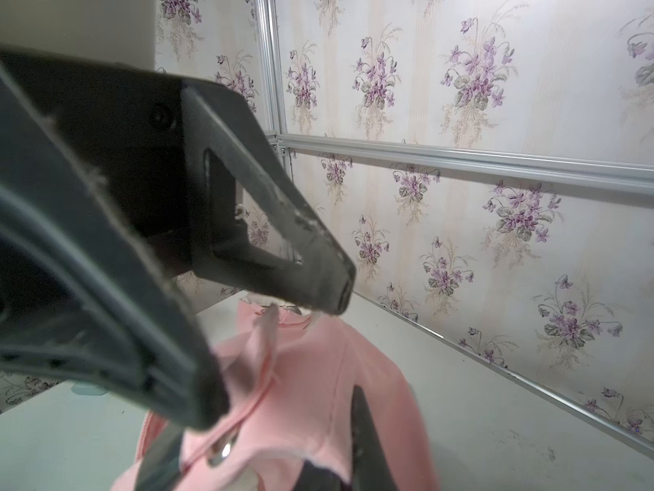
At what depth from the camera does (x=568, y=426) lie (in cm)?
44.6

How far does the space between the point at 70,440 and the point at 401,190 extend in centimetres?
75.9

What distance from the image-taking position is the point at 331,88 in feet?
2.229

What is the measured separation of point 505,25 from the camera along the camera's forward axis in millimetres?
413

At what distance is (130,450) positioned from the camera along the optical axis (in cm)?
46.7

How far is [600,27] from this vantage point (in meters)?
0.344

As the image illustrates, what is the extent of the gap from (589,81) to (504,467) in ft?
1.770

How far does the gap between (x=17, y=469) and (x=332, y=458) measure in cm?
67.9

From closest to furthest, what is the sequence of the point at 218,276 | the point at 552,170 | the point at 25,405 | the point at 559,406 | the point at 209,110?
the point at 209,110
the point at 218,276
the point at 552,170
the point at 559,406
the point at 25,405

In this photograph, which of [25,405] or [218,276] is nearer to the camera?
[218,276]

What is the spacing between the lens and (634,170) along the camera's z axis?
13.08 inches

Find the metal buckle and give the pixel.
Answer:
[222,451]

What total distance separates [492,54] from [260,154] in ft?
1.733

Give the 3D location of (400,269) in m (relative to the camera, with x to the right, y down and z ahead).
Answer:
(0.192, 0.056, 0.703)

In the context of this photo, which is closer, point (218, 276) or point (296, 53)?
point (218, 276)

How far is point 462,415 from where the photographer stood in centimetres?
47.3

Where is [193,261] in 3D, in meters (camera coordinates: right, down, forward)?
(-0.058, 0.006, 0.123)

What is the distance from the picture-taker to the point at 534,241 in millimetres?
477
